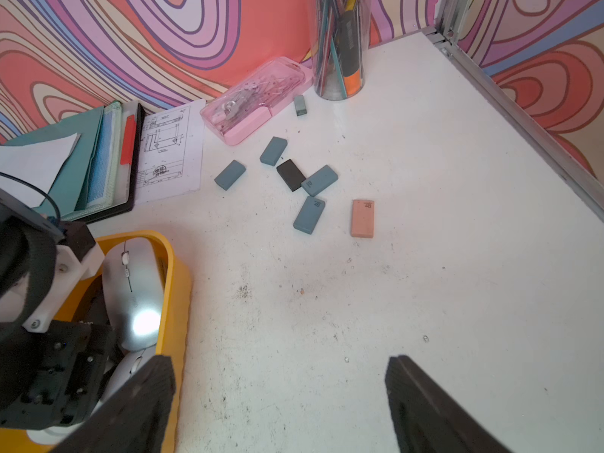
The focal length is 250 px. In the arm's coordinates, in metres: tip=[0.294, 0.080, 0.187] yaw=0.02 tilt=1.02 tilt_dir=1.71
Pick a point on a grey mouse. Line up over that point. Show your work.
Grey mouse: at (131, 269)
Going straight down, the gripper lands at: (320, 382)
Error right in the picture ≈ -0.193 m
Error up in the picture ≈ 0.099 m
Picture right, in the arm's axes = (cos(yaw), sin(yaw)) = (cos(0.02), sin(0.02)) = (1.000, 0.020)
Picture up, in the arm's axes = (-sin(yaw), cos(yaw)) = (-0.020, 1.000)
Move = error right * picture right + error up * picture up = -0.193 * (1.000, 0.020) + 0.099 * (-0.020, 1.000) = (-0.195, 0.095) m
Target = tip + move = (0.294, 0.080) + (-0.195, 0.095) = (0.099, 0.175) m
Length of the move = sqrt((-0.195)^2 + 0.095^2) = 0.217 m
Lined up already (within 0.02 m)? 0.217 >= 0.02, so no
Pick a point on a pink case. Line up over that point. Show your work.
Pink case: at (252, 101)
Going straight down, the gripper lands at: (320, 382)
Error right in the picture ≈ -0.091 m
Error up in the picture ≈ 0.402 m
Picture right, in the arm's axes = (cos(yaw), sin(yaw)) = (cos(0.02), sin(0.02)) = (1.000, 0.020)
Picture up, in the arm's axes = (-sin(yaw), cos(yaw)) = (-0.020, 1.000)
Move = error right * picture right + error up * picture up = -0.091 * (1.000, 0.020) + 0.402 * (-0.020, 1.000) = (-0.099, 0.400) m
Target = tip + move = (0.294, 0.080) + (-0.099, 0.400) = (0.195, 0.480) m
Length of the move = sqrt((-0.099)^2 + 0.400^2) = 0.412 m
Lined up already (within 0.02 m)? 0.412 >= 0.02, so no
